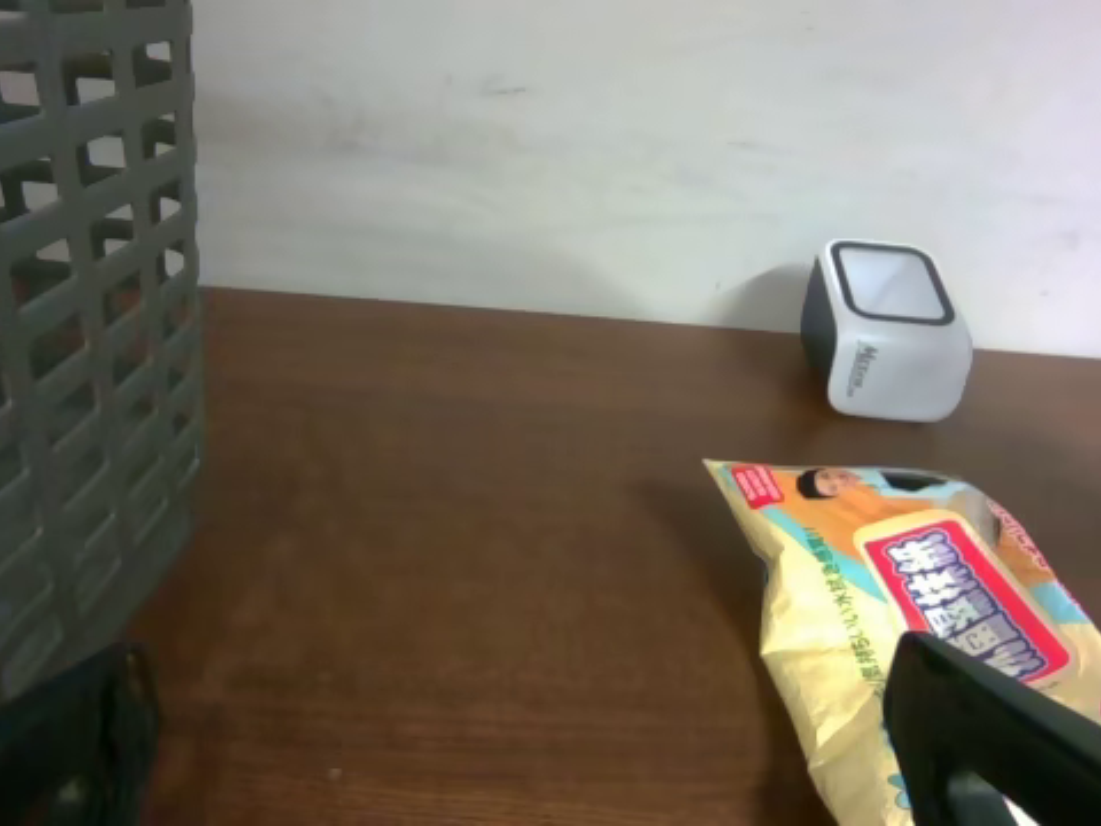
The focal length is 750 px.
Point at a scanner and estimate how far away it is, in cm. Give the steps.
Pixel: (891, 333)
Edges: (801, 321), (972, 341)
Size in the image = √((972 - 801)² + (341 - 321)²) = 172 px
Physical size ≈ 11.7 cm
Depth = focal length × physical size / size in the image = 750 × 11.7 / 172 = 51.0 cm
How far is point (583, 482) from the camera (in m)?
0.43
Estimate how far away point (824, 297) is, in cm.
53.3
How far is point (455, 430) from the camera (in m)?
0.47
